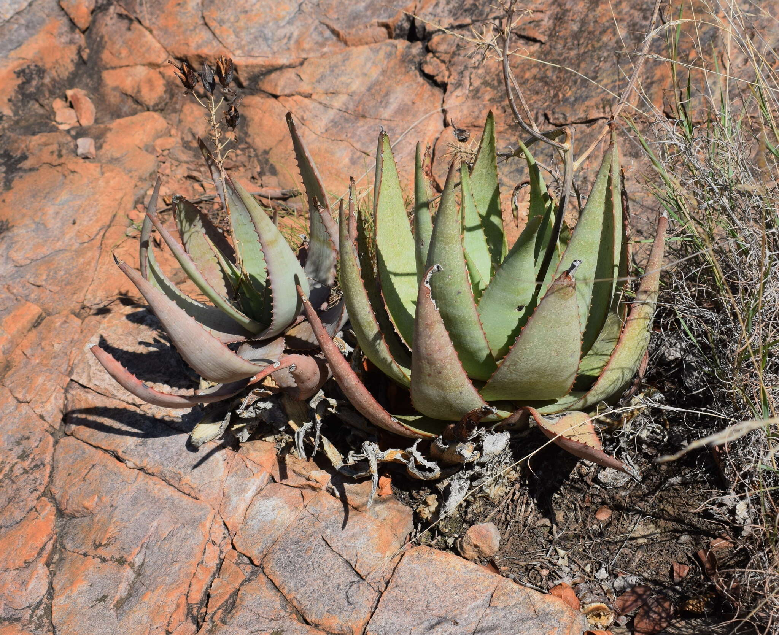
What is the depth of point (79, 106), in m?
3.781
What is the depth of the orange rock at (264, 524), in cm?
209.4
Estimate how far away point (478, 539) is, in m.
1.901
